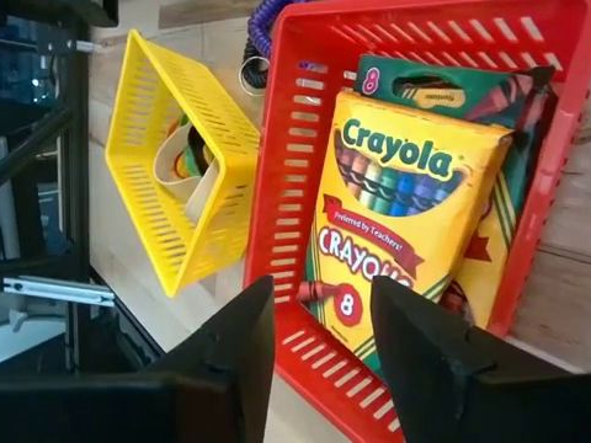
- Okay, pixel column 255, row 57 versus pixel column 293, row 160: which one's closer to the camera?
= pixel column 293, row 160
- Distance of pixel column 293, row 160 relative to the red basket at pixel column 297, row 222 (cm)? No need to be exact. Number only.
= 3
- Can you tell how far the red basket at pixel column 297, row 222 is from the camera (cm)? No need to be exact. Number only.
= 19
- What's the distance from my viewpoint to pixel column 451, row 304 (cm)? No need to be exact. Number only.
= 15
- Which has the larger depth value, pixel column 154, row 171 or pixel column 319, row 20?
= pixel column 154, row 171
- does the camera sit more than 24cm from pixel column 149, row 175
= yes
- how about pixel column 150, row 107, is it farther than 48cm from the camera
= no
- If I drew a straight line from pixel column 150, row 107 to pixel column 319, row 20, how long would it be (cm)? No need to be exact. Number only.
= 21
